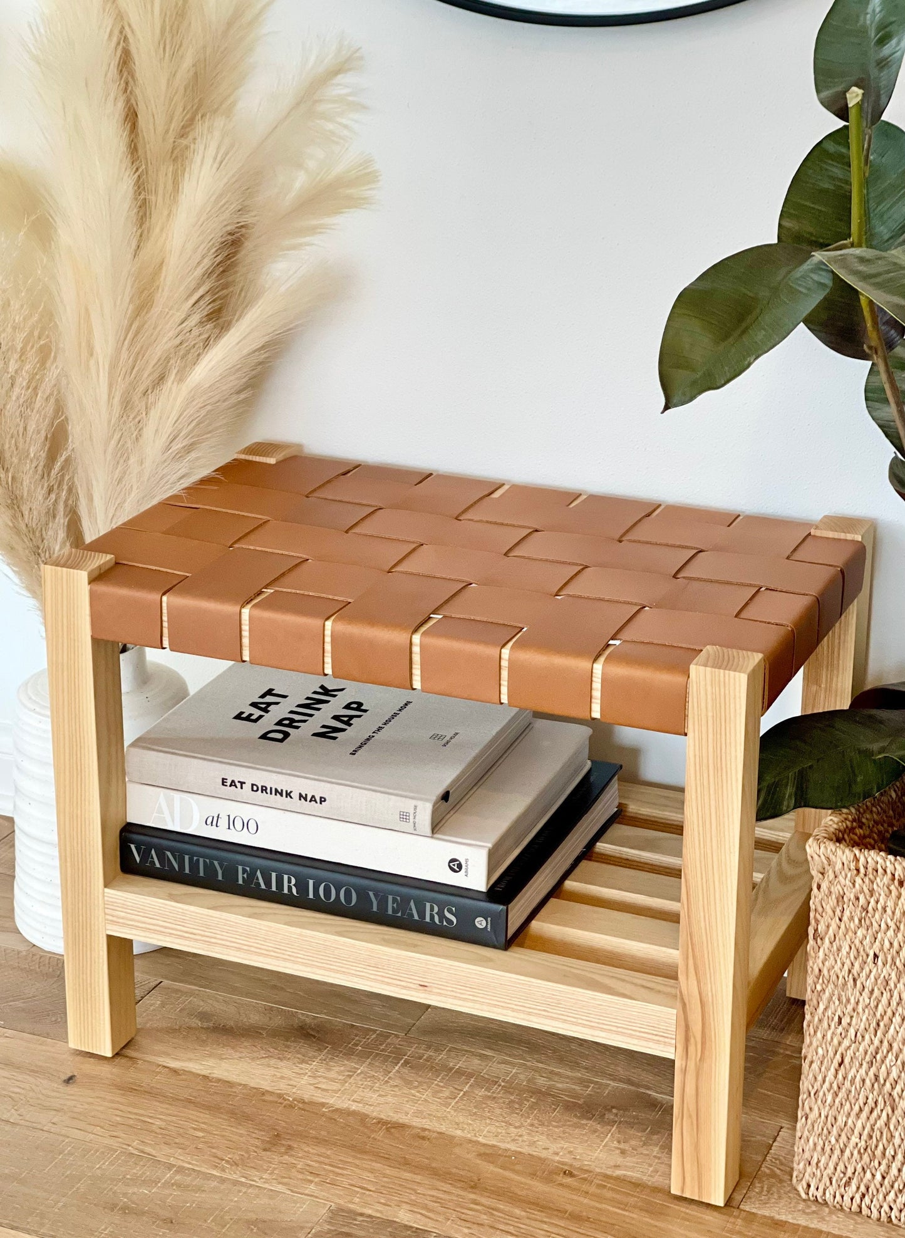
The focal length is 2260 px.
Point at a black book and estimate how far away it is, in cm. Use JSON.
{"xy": [387, 888], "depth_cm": 177.0}
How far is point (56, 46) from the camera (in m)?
1.86
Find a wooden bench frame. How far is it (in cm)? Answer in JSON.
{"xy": [558, 956], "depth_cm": 174.4}
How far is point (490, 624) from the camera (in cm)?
166.6
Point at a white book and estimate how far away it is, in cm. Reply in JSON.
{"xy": [398, 851], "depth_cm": 177.1}
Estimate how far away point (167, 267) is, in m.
1.89
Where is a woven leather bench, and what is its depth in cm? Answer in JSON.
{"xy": [515, 648], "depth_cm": 163.0}
